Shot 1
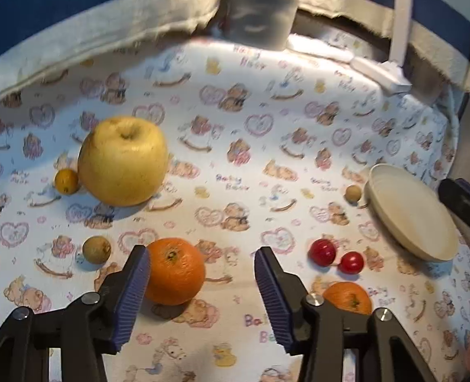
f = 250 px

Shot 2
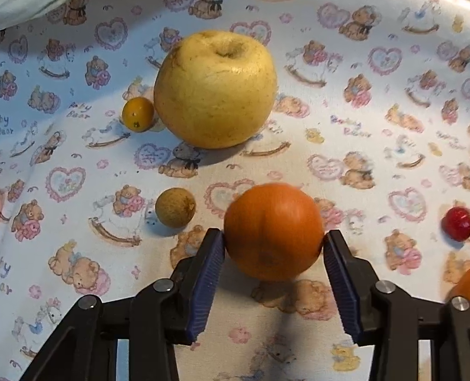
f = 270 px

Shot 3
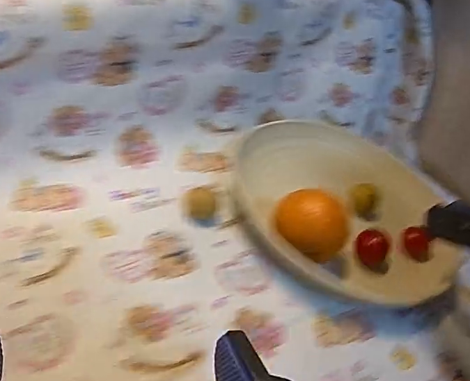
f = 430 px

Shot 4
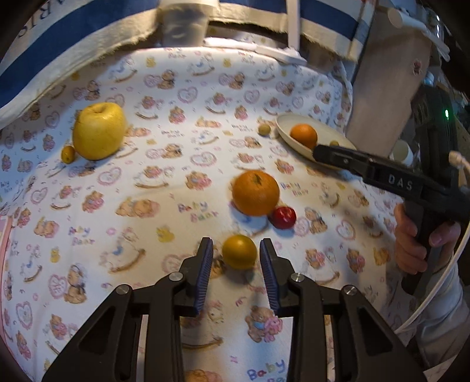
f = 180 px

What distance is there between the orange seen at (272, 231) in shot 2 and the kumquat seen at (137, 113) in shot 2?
148 millimeters
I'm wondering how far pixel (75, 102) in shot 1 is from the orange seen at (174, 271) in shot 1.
215 millimeters
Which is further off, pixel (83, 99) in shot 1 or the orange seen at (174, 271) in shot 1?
Pixel (83, 99) in shot 1
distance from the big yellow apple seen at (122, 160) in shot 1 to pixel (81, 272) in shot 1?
100 millimeters
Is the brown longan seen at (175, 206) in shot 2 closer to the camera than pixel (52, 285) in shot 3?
Yes
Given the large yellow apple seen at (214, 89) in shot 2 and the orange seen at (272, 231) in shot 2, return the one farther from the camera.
The large yellow apple
